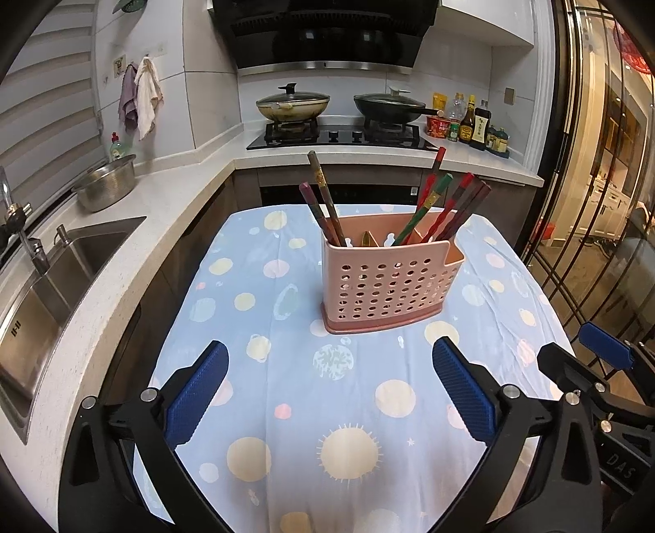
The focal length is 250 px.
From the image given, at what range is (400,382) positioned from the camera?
0.281m

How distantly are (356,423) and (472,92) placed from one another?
65.11 inches

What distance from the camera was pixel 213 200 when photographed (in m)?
0.662

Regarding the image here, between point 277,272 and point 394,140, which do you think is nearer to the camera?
point 277,272

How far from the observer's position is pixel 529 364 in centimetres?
27.3

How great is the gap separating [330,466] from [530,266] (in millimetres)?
1373

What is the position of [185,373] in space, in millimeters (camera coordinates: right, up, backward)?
(-54, -41, -79)

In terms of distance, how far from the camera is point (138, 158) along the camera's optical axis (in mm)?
724

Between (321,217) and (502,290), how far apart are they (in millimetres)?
391

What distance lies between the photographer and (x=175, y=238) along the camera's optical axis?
18.21 inches

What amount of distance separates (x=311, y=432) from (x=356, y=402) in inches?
2.52

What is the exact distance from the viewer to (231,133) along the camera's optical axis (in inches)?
40.64

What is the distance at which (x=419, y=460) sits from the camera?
0.665 feet

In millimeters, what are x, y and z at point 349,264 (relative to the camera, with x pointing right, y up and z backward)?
(22, 2, -259)

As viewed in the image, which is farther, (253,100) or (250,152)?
(253,100)

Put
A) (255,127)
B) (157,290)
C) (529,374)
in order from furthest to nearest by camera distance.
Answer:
(255,127) → (157,290) → (529,374)

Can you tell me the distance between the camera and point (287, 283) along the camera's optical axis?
1.331 ft

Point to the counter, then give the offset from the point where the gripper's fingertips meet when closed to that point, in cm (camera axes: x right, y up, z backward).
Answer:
(287, 369), offset (-5.1, -9.4, -16.3)
